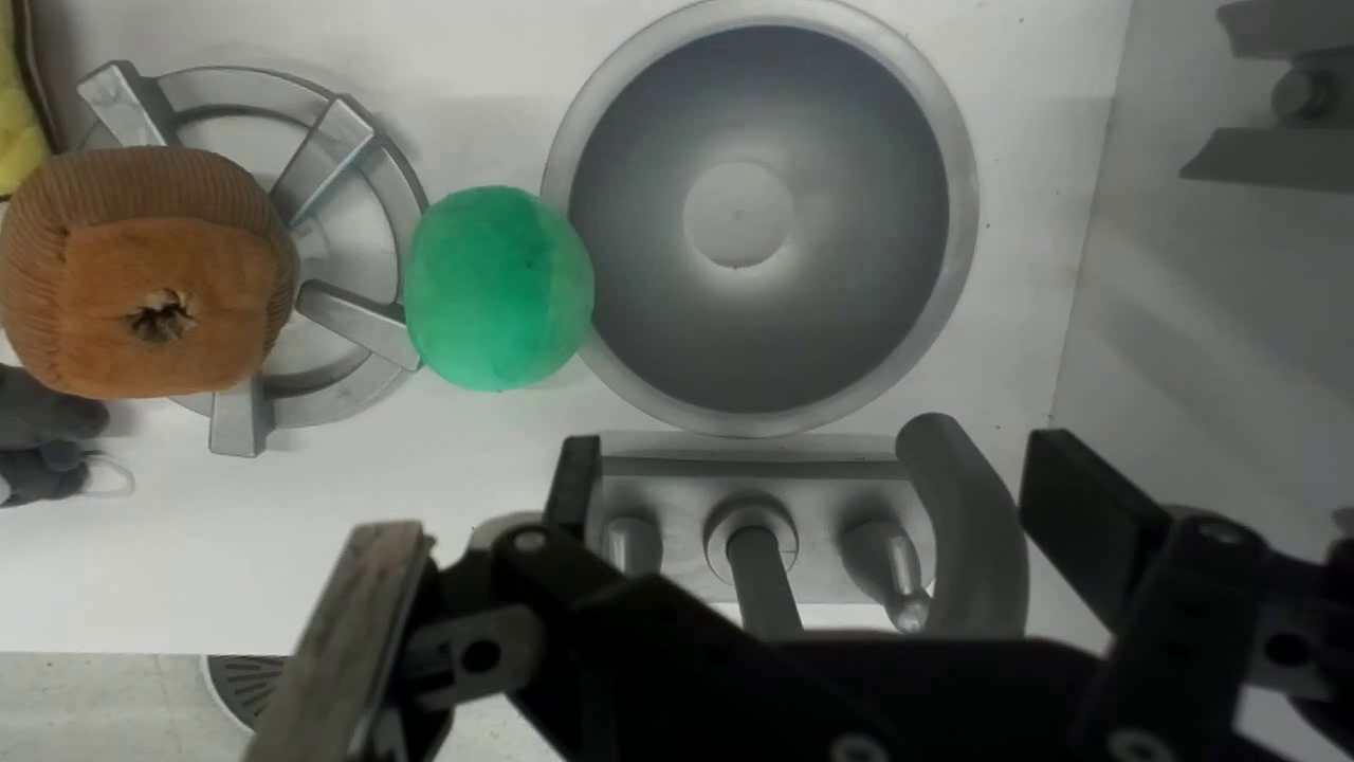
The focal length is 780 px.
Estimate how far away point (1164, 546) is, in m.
0.11
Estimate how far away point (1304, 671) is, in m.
0.11
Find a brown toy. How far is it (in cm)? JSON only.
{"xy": [158, 295], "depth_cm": 22.4}
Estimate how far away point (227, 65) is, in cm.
28.5
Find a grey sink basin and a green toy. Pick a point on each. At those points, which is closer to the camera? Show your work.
Grey sink basin: pixel (956, 200), depth ≈ 30.7 cm
Green toy: pixel (500, 288), depth ≈ 25.2 cm
Compare the depths: 25.2 < 30.7
Closer to the camera: green toy
